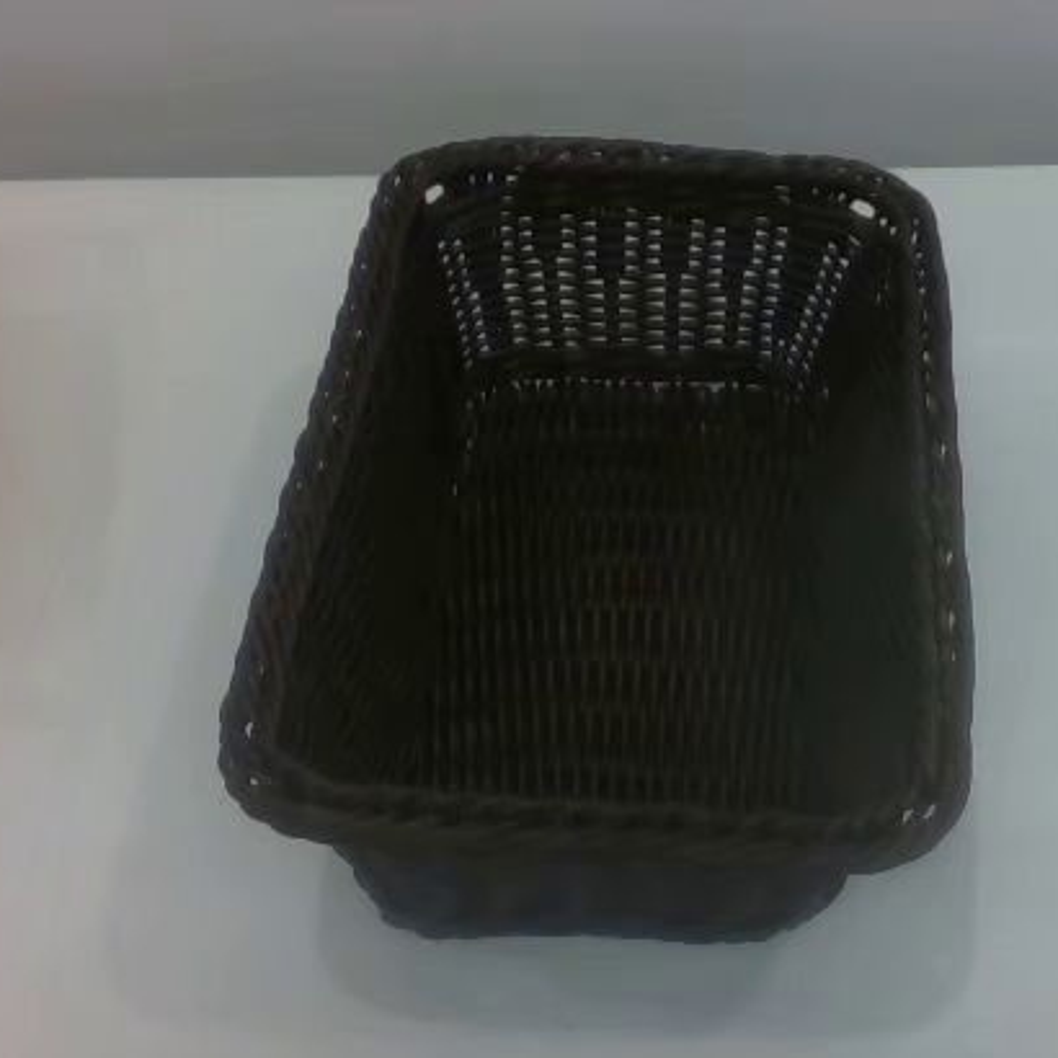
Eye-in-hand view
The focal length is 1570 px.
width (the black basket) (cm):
20.1
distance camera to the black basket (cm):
57.4
